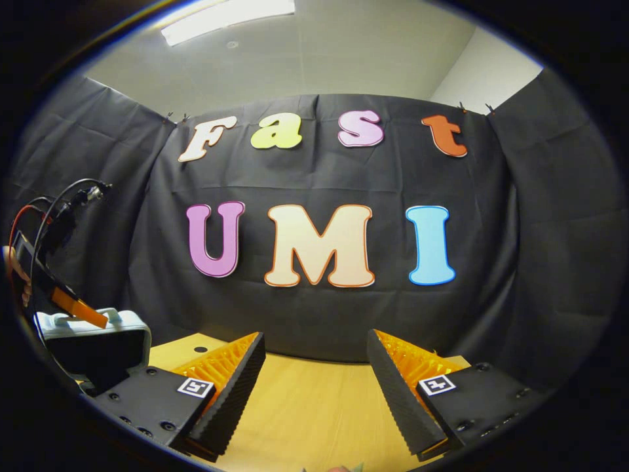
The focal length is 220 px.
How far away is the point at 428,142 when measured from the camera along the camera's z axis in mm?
745

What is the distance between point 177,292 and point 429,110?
1.592 meters

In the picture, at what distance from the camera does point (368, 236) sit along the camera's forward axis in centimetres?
71.8

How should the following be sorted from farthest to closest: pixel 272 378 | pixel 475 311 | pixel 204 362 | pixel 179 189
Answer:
pixel 179 189
pixel 475 311
pixel 272 378
pixel 204 362

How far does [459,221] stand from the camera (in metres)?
0.664

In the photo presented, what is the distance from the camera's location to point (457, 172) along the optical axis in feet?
2.296

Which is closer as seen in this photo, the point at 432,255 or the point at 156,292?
the point at 432,255

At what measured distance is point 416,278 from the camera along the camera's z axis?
2.166 ft

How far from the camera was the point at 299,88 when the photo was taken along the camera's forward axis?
6.403 ft

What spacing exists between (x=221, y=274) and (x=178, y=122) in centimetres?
123.2

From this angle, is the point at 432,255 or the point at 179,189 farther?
the point at 179,189

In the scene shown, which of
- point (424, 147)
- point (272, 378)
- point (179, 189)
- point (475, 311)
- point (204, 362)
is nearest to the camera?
point (204, 362)

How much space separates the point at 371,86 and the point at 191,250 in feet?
8.658

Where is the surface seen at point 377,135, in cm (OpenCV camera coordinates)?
(27.4, -50.6, 79.8)

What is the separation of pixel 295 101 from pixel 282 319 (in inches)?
46.95

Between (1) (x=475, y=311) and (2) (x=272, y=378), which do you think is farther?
(1) (x=475, y=311)

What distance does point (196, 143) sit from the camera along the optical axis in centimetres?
90.2

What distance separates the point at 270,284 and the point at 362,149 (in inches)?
28.05

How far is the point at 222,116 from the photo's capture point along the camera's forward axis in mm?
957

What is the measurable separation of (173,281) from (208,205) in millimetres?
431

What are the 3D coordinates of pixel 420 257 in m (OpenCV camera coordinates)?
(0.378, 0.086, 0.672)

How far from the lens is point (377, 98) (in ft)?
2.759

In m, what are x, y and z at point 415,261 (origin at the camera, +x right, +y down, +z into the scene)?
(0.356, 0.102, 0.676)
